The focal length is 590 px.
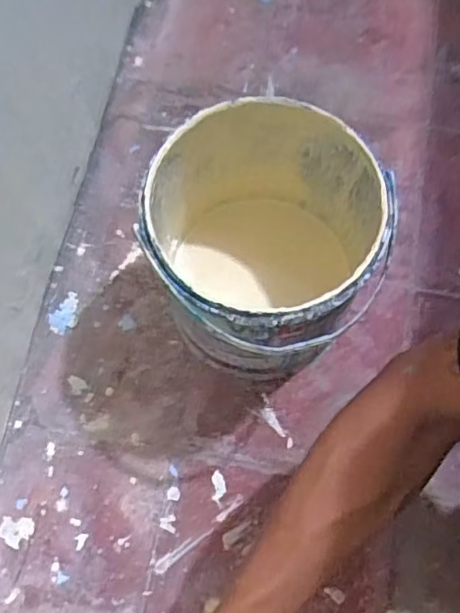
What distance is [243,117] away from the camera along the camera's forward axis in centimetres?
45.1

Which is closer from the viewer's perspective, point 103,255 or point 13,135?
point 13,135

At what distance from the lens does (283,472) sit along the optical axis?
21.20 inches

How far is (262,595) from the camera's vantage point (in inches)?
13.95

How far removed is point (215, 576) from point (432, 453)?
9.76 inches

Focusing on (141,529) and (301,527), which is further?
(141,529)

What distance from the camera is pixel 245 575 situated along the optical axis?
1.194 feet

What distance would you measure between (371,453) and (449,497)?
0.757 feet

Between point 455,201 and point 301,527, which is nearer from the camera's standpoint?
point 301,527

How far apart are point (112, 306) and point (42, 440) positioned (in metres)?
0.141

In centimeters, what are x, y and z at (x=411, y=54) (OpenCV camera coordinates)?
(21.2, -29.5, 68.6)

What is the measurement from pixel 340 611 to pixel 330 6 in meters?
0.666

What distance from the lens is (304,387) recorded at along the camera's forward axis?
56.4cm

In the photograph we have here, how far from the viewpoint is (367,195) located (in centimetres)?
45.6

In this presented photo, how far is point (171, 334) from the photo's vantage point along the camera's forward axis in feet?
1.921

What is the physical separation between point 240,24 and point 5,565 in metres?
0.617

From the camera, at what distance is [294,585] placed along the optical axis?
356mm

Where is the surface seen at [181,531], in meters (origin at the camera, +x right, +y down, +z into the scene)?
(-0.043, 0.199, 0.526)

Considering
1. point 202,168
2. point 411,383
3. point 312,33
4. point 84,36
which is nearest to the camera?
point 411,383

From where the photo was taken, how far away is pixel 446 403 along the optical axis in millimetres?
329

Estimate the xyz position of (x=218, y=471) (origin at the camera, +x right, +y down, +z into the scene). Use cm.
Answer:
(-1.0, 15.0, 54.1)

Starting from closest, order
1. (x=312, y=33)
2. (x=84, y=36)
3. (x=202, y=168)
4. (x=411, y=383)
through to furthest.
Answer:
(x=411, y=383) < (x=202, y=168) < (x=84, y=36) < (x=312, y=33)

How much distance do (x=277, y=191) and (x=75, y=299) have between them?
8.87 inches
